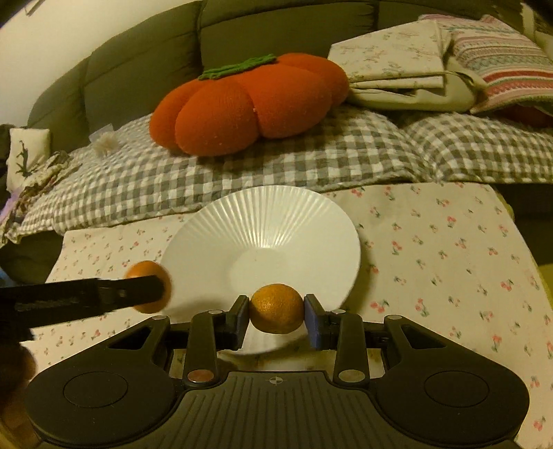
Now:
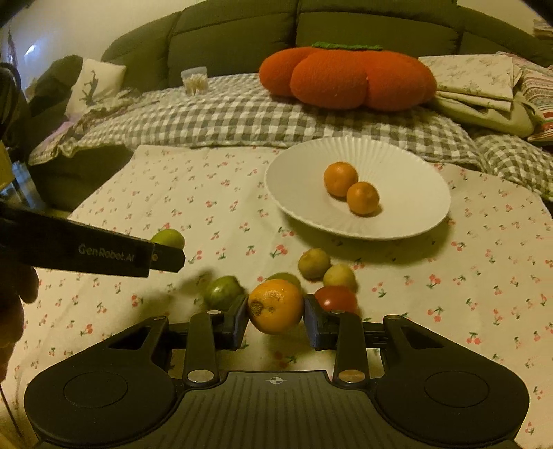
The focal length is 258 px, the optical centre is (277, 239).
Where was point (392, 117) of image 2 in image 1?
[298, 141]
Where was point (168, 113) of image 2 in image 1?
[81, 191]
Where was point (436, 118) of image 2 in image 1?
[354, 121]
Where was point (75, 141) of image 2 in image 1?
[18, 226]
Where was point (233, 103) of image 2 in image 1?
[133, 168]
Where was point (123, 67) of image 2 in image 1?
[47, 131]
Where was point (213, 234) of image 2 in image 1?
hidden
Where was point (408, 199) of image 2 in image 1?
[313, 260]
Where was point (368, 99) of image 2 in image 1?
[262, 132]
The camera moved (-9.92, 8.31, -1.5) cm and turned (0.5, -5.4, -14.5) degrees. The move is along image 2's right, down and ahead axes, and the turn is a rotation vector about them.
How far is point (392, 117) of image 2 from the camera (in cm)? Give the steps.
In image 1: (298, 141)
Lens distortion: too large to triangulate
Estimated depth ≈ 38.4 cm
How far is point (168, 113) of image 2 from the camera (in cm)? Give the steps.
In image 1: (81, 191)
Lens distortion: too large to triangulate
Estimated depth ≈ 48.4 cm
